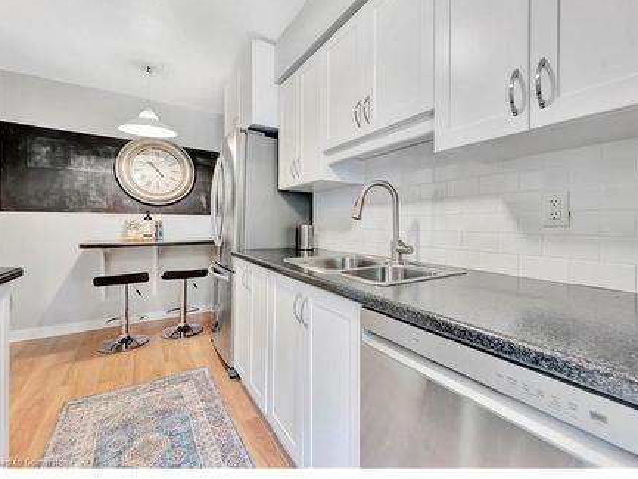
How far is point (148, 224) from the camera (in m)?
3.186
